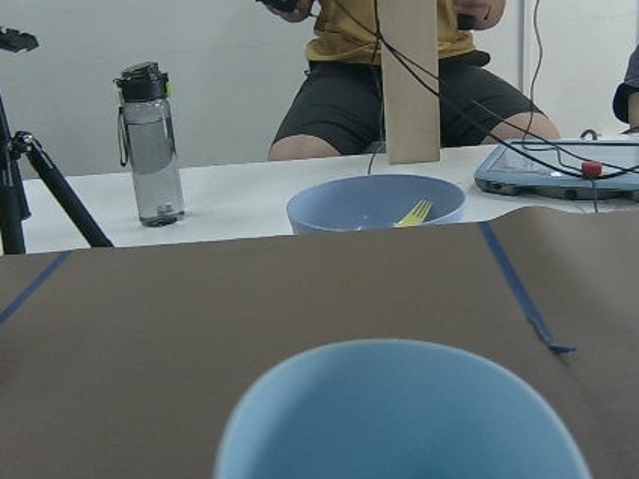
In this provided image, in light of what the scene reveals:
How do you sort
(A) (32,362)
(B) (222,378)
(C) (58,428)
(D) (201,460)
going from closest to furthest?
(D) (201,460) < (C) (58,428) < (B) (222,378) < (A) (32,362)

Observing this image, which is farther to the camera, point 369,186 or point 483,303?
point 369,186

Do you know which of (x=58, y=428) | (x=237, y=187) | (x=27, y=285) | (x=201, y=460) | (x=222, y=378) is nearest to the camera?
(x=201, y=460)

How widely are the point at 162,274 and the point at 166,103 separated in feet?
1.504

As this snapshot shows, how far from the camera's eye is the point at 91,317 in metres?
0.548

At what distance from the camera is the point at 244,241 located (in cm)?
66.5

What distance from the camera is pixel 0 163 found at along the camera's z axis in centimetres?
79.4

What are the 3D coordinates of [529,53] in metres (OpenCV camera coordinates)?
(0.740, -0.655, 2.416)

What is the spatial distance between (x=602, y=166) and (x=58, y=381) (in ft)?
2.577

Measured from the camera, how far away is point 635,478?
333mm

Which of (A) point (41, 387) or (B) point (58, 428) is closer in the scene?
(B) point (58, 428)

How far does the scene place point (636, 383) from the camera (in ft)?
1.317

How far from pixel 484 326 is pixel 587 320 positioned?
69mm

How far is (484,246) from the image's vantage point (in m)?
0.606

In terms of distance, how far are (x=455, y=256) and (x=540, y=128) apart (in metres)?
0.854

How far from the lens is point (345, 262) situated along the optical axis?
0.599m

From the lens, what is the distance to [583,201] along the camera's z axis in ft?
3.193

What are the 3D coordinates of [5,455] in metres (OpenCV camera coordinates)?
(-0.172, 0.118, 0.397)

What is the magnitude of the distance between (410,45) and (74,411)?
0.916 m

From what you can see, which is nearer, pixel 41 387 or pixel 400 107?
pixel 41 387

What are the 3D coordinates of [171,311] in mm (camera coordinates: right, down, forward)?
(-113, 54, 544)

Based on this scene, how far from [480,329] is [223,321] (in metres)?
0.184

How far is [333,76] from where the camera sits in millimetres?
1591
